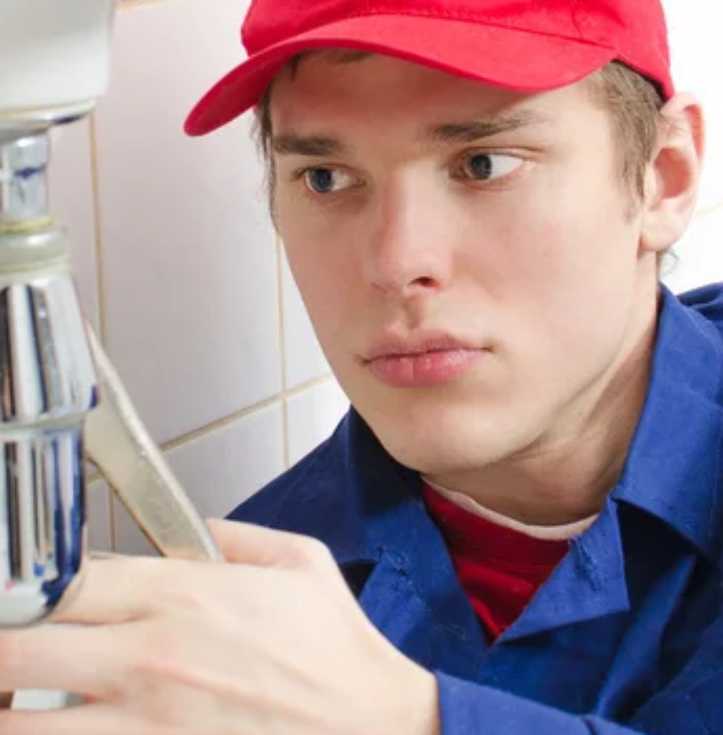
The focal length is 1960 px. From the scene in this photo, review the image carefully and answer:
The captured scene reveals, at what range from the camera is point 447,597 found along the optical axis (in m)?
1.08

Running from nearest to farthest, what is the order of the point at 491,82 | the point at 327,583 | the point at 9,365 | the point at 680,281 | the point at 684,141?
1. the point at 9,365
2. the point at 327,583
3. the point at 491,82
4. the point at 684,141
5. the point at 680,281

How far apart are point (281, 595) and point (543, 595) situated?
1.21 feet

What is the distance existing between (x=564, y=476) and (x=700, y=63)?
685 millimetres

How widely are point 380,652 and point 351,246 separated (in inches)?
13.5

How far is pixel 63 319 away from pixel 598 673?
1.70ft

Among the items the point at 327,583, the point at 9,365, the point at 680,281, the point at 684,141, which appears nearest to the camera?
the point at 9,365

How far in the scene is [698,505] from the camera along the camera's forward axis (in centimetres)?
105

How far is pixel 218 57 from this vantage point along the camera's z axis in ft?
3.79

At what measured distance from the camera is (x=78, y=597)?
2.09ft

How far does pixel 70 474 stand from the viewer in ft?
2.00

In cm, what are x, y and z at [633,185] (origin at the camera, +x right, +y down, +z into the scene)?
(15, -10, 108)

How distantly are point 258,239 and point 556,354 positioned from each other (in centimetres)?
27

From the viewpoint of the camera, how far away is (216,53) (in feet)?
3.79

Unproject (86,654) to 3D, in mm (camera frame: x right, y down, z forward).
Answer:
(-89, 93, 633)

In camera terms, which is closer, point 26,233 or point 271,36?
point 26,233

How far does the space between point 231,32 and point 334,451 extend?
0.25 m

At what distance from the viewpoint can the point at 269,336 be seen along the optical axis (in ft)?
4.05

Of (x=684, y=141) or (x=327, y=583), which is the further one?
(x=684, y=141)

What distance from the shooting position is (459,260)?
987mm

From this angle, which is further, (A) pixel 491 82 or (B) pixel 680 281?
(B) pixel 680 281

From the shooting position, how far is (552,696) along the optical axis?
40.8 inches

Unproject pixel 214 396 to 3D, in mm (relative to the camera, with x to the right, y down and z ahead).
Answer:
(-88, 18, 1183)
